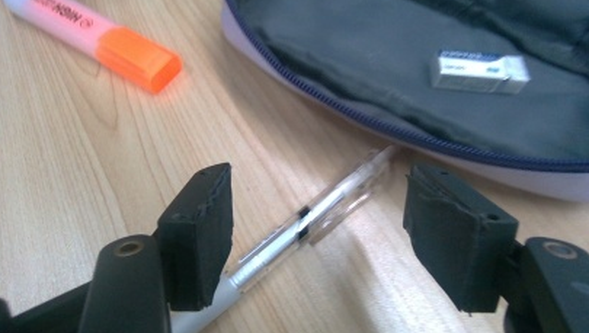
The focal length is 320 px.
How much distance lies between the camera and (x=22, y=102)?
0.550 feet

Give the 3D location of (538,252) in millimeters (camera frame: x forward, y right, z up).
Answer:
(63, 49, -17)

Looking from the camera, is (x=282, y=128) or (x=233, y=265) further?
(x=282, y=128)

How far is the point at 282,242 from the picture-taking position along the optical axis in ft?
0.427

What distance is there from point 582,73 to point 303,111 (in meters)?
0.152

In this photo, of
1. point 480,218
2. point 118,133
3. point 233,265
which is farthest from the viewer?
point 118,133

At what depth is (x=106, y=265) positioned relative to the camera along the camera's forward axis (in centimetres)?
6.1

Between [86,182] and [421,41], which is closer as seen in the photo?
[86,182]

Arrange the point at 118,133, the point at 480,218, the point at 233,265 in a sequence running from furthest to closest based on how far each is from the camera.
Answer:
the point at 118,133 > the point at 233,265 > the point at 480,218

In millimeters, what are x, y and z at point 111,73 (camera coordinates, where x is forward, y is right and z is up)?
(177, -103, 53)

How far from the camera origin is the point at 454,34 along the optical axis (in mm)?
183

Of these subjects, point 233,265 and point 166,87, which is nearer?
point 233,265

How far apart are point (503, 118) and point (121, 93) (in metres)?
0.196

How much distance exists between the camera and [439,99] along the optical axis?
0.519ft

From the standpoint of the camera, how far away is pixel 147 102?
0.168m

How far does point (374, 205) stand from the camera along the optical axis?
0.145 m

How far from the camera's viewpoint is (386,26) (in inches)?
7.20

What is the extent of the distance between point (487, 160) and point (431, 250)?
4.9 cm

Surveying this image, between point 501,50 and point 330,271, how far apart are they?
156mm

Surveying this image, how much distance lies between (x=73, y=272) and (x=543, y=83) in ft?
0.792

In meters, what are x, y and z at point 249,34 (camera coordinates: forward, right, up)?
(0.137, -0.020, 0.058)

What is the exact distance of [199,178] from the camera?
8.8cm

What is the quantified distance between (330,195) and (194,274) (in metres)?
0.081
